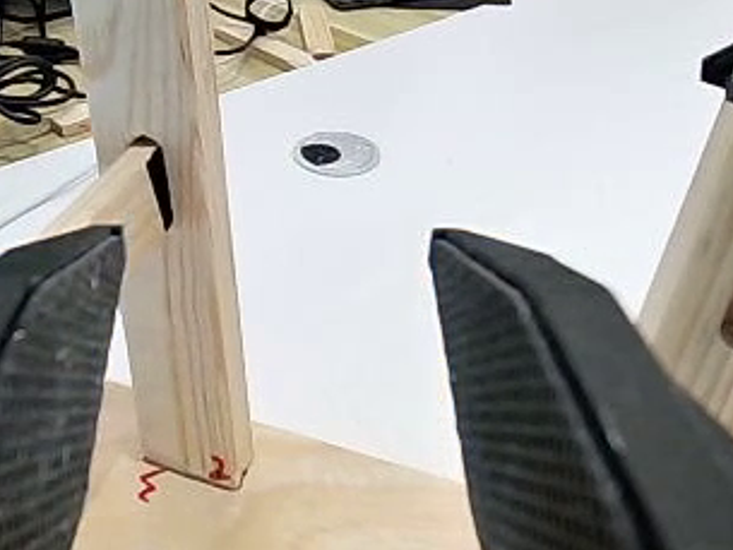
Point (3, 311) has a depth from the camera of 6.6 cm.
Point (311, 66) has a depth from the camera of 62.5 cm.
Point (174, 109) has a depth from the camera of 16.0 cm.
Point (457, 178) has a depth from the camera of 48.2 cm.
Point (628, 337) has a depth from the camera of 7.1 cm.
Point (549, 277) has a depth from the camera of 7.9 cm.
